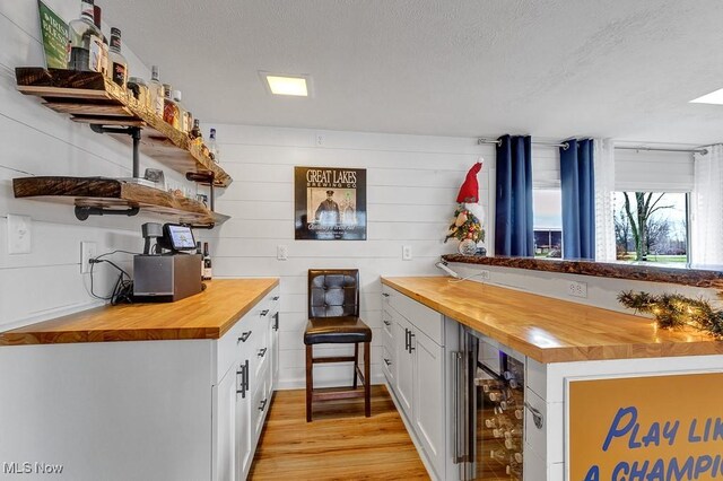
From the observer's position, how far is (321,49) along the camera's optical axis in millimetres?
1788

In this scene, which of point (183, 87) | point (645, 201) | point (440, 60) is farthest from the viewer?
point (645, 201)

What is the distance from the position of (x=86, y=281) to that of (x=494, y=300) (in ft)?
6.12

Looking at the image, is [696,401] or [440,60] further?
[440,60]

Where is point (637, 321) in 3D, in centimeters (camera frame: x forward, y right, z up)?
(122, 100, -29)

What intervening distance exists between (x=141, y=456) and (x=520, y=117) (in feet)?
10.1

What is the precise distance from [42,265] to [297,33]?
1447 mm

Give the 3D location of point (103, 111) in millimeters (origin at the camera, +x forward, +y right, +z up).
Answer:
(1265, -964, 483)

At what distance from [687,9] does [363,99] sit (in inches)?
66.7

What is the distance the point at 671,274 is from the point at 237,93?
98.9 inches

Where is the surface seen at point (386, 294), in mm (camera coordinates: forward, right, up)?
(2850, 214, -452)

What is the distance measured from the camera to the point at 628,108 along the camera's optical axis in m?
2.58

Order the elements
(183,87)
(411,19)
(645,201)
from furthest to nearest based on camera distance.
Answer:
(645,201), (183,87), (411,19)

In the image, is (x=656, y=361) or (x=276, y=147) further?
(x=276, y=147)

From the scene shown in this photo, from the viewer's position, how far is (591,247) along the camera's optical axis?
3234 mm

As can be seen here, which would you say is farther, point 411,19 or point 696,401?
point 411,19

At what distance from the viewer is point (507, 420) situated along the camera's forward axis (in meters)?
1.22

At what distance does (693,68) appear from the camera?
200 cm

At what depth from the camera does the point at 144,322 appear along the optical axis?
3.81ft

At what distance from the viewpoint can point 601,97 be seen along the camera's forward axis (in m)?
2.39

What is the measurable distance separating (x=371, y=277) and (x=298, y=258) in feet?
2.19

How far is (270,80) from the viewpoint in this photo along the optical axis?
2.14 m

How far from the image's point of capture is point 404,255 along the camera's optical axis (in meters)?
3.12
